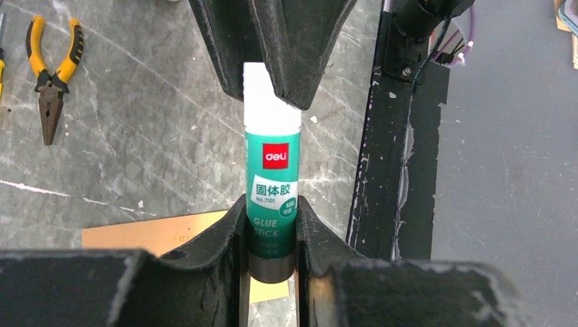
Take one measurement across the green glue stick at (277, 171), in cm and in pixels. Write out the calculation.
Physical span ≈ 1.8 cm
Edges: (246, 173), (298, 171)
Span in pixels = √((298 − 246)² + (173 − 171)²) = 52 px
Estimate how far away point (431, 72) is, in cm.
46.1
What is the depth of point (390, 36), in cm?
45.4
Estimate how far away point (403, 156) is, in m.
0.420
